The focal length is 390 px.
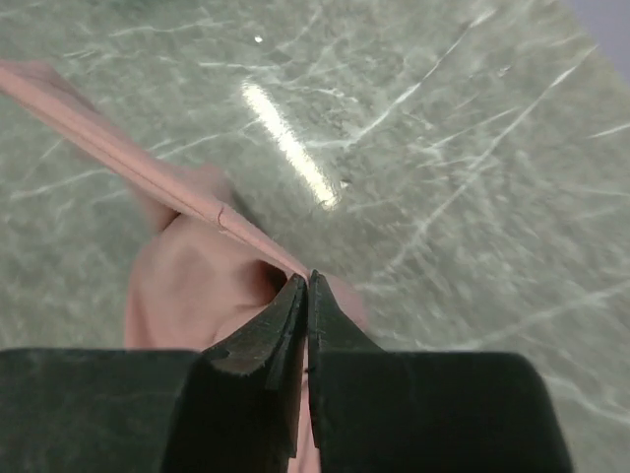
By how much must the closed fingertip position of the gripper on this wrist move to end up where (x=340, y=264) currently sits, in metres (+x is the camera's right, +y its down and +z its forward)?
(0.023, 0.012, 0.239)

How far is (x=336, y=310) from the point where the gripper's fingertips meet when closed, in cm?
4.6

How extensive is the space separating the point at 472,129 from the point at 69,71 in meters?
0.428

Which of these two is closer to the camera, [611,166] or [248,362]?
[248,362]

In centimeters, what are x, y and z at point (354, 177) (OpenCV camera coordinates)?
(3.3, -5.7, 39.1)

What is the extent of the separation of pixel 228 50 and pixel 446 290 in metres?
0.332

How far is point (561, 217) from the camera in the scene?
381 millimetres

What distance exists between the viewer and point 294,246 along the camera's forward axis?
1.283 feet

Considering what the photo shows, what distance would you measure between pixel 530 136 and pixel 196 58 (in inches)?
13.86

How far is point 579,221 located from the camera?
38.0 cm

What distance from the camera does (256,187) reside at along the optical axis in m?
0.395

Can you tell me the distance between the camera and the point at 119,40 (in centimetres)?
40.9

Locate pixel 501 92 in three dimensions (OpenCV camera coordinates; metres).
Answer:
(0.181, -0.144, 0.389)

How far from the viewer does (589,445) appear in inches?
14.55

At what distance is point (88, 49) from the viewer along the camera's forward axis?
41.0 cm

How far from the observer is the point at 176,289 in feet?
1.262

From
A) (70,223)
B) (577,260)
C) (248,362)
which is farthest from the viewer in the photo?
(70,223)

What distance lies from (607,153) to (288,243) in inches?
13.03

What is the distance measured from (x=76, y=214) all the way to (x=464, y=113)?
41.4cm

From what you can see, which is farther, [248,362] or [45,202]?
[45,202]

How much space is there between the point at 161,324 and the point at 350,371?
1.302 feet

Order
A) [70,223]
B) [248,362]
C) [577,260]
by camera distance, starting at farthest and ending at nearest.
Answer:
1. [70,223]
2. [577,260]
3. [248,362]

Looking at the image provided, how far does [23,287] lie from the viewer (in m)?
0.402

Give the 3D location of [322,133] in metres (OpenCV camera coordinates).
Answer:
(0.000, -0.103, 0.395)

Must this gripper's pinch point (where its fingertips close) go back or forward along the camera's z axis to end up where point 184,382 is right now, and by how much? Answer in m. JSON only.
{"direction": "back", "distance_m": 0.113}

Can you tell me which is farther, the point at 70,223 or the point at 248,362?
the point at 70,223

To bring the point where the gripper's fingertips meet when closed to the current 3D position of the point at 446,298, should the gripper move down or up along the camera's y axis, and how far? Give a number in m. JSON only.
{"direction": "down", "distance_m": 0.044}
